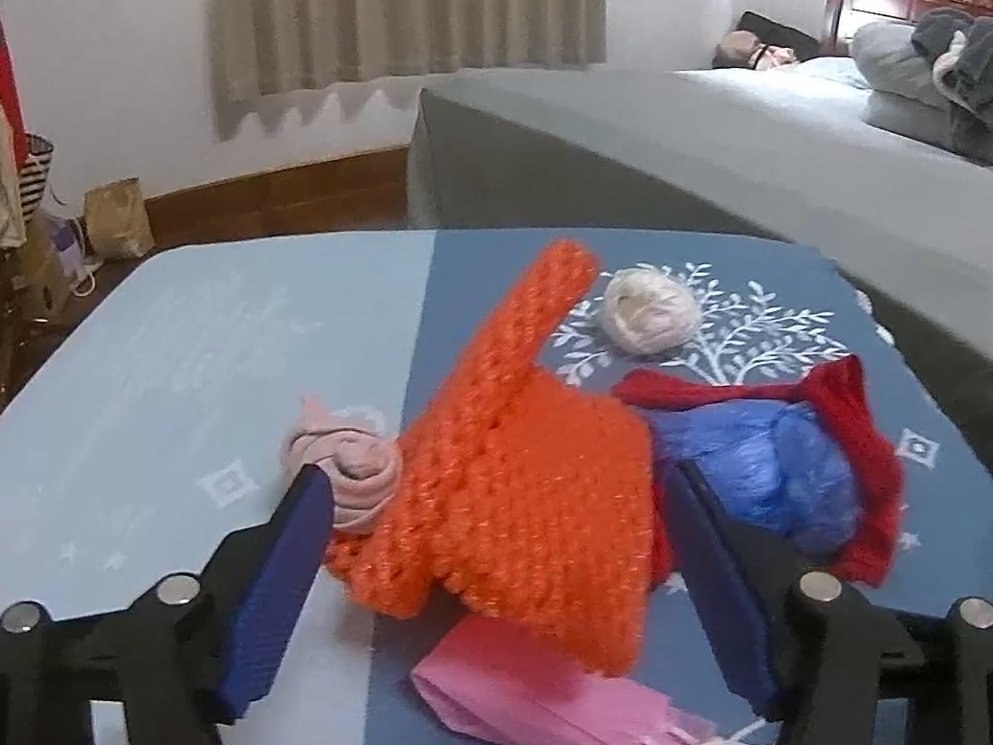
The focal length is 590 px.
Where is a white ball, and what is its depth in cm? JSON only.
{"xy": [647, 311], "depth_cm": 31.3}
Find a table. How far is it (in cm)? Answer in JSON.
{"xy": [192, 393], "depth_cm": 29.9}
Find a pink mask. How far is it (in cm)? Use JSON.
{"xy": [556, 718], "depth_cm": 13.5}
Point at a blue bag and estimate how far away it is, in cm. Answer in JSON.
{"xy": [766, 469], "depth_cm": 20.0}
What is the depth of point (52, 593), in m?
0.17
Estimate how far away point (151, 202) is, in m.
1.76
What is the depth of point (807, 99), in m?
1.59
